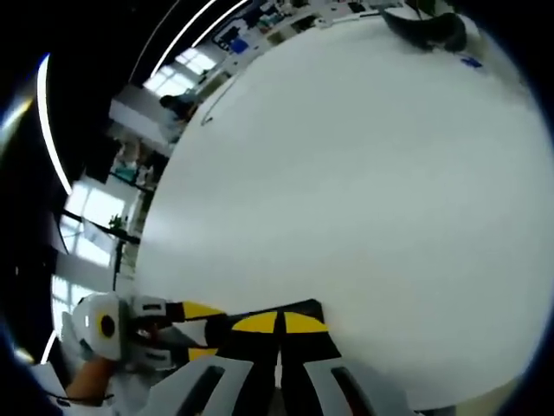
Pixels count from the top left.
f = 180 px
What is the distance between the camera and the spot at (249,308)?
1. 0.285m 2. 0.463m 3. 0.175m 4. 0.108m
3
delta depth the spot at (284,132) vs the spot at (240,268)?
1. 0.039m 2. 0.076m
1
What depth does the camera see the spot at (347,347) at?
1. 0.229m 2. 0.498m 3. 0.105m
3
